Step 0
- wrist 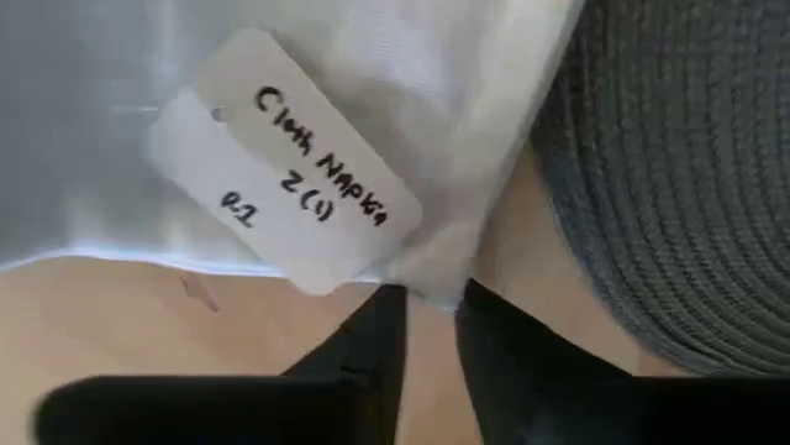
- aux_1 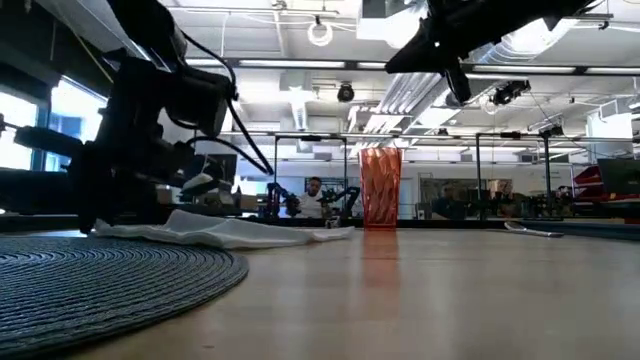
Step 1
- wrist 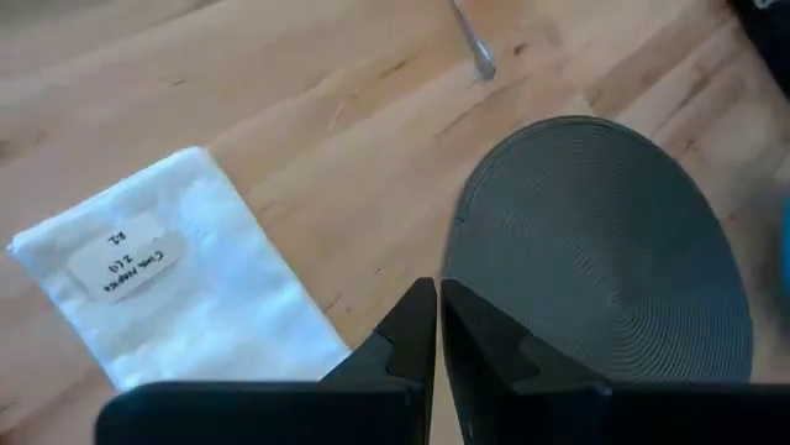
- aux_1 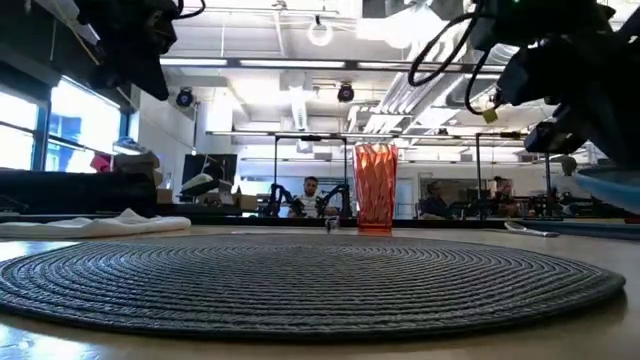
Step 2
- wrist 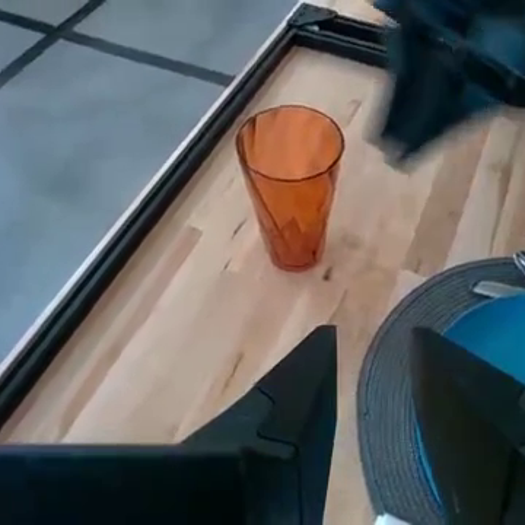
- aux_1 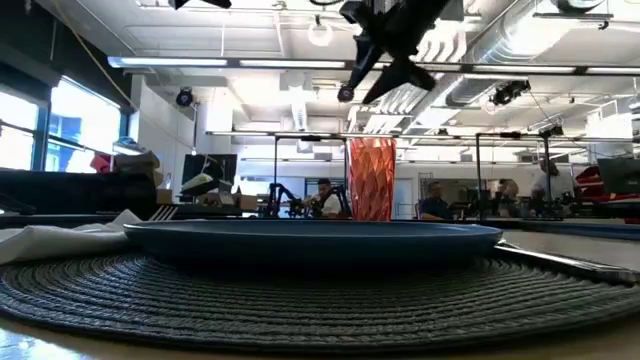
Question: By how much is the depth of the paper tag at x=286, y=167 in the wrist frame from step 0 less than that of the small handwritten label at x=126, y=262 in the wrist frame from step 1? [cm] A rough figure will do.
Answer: 16 cm

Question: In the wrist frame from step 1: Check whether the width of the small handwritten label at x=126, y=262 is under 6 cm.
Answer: yes

